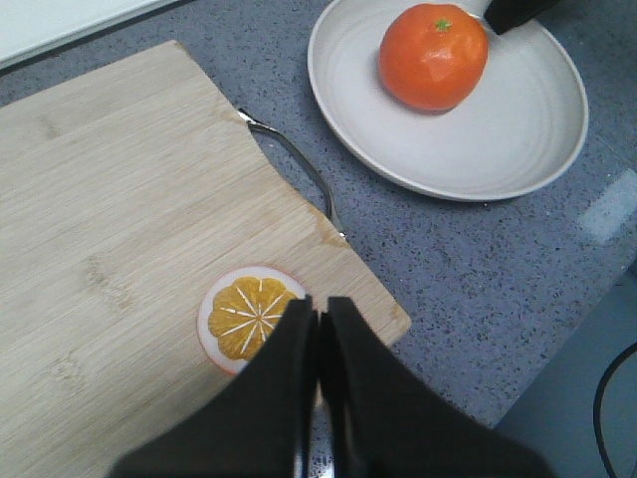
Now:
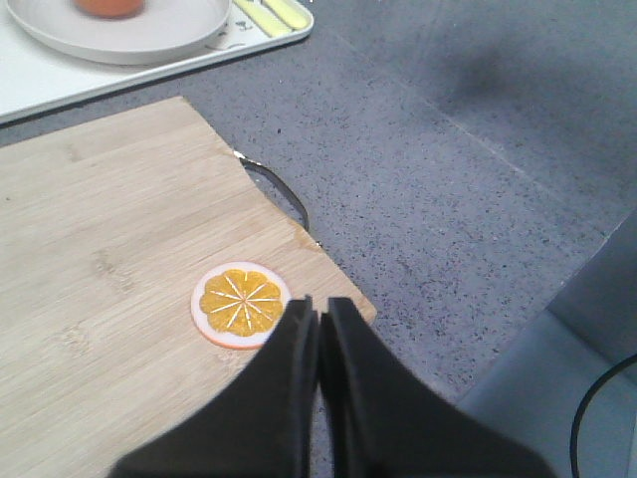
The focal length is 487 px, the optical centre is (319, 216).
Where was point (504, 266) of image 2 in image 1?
[557, 249]
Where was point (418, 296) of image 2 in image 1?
[458, 291]
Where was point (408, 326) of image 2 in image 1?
[446, 330]
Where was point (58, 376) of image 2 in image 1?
[53, 420]
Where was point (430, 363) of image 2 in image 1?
[470, 376]
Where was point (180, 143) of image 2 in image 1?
[176, 107]
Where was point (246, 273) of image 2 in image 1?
[260, 281]
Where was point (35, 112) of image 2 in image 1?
[0, 68]
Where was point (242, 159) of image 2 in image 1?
[250, 124]
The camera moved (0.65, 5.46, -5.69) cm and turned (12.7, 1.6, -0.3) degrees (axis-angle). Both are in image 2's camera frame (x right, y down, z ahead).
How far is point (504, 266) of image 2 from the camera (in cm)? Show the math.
Same point in image 1: (557, 249)
Lens distortion: small
With the camera's turn undone = (557, 249) rotated by (-12.7, -1.6, 0.3) degrees = (549, 361)
Parallax in y = 361 - 266 = 95 px
Pixels from centre = 361 - 216 = 145 px
Depth = (focal length * move down - pixels from centre * move ahead) / parallax = (487 * 5.46 - 145 * (-5.69)) / 95 = (2659.02 - (-825.05)) / 95 = 3484.07 / 95 = 36.7 cm
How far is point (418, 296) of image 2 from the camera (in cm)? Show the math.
Same point in image 1: (458, 291)
Lens distortion: small
With the camera's turn undone = (458, 291) rotated by (-12.7, -1.6, 0.3) degrees = (451, 407)
Parallax in y = 407 - 296 = 111 px
Pixels from centre = 407 - 216 = 191 px
Depth = (focal length * move down - pixels from centre * move ahead) / parallax = (487 * 5.46 - 191 * (-5.69)) / 111 = (2659.02 - (-1086.79)) / 111 = 3745.81 / 111 = 33.7 cm
